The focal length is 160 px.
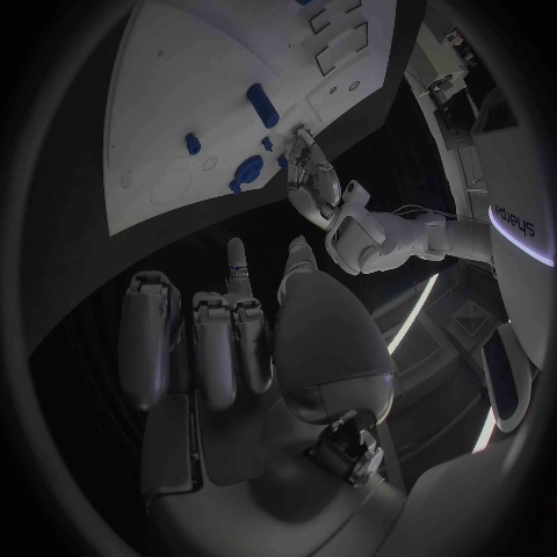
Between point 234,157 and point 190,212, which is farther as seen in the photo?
point 190,212

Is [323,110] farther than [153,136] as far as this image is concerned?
Yes

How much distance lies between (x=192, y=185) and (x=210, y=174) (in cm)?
3.5

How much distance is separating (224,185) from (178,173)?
13.6 cm

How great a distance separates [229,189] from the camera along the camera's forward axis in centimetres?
33.3

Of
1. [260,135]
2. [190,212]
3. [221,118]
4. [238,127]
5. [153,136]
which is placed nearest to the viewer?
[153,136]

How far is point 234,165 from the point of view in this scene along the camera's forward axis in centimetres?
25.6

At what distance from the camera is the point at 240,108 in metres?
0.132

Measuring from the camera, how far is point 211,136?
0.479 feet

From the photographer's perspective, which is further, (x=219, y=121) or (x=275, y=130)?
(x=275, y=130)

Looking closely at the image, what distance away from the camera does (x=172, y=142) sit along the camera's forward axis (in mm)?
111

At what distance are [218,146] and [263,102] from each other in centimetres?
9.1

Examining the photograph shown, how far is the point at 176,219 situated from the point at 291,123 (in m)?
0.275

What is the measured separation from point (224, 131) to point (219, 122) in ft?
0.068

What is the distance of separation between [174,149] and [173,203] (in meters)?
0.122

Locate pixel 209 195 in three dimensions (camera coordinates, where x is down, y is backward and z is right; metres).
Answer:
(-0.137, -0.294, -0.134)

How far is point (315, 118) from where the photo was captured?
24.6cm

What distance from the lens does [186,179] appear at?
19.7 cm

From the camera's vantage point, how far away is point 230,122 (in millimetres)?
144

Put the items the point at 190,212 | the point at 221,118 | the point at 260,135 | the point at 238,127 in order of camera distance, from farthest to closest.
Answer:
the point at 190,212, the point at 260,135, the point at 238,127, the point at 221,118

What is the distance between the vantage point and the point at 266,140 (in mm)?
234

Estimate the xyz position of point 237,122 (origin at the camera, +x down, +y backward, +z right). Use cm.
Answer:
(-15.0, -15.1, -4.4)

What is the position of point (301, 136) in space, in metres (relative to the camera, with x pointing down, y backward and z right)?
(-0.212, -0.245, 0.051)
